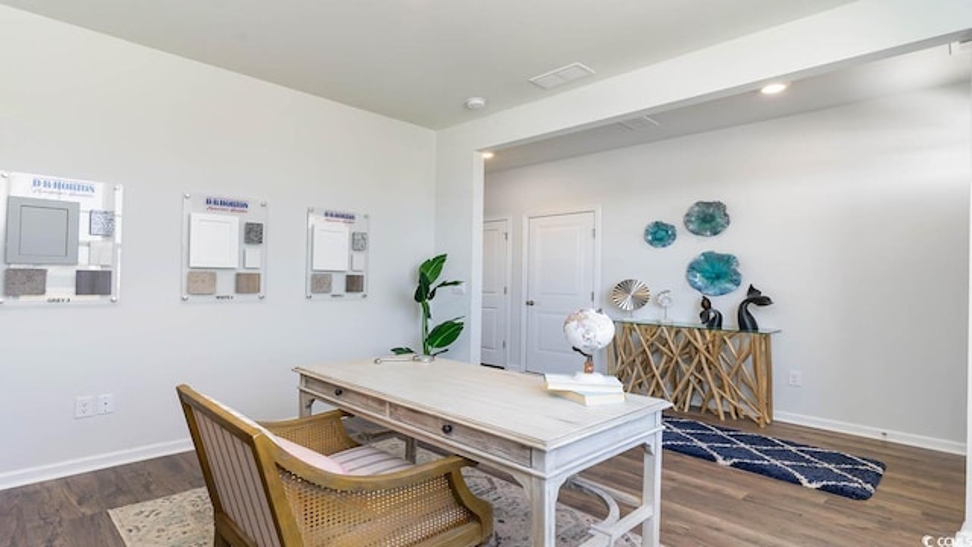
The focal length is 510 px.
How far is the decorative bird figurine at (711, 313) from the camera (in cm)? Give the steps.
Opposite edges: (707, 297), (708, 328)
Actual size ≈ 27.0 cm
Size in the image = √((708 - 707)² + (328 - 297)²) = 31 px
Distance from the camera = focal length · actual size / size in the image = 510 · 27.0 / 31 = 444.2 cm
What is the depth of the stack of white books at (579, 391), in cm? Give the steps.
Opposite edges: (546, 388), (623, 388)
Actual size ≈ 28.8 cm
Size in the image = 623 - 546 = 77 px
Distance from the camera = focal length · actual size / size in the image = 510 · 28.8 / 77 = 190.8 cm
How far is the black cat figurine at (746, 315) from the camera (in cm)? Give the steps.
Opposite edges: (760, 290), (740, 330)
Actual size ≈ 36.8 cm
Size in the image = √((760 - 740)² + (330 - 290)²) = 45 px
Distance from the camera = focal length · actual size / size in the image = 510 · 36.8 / 45 = 417.1 cm
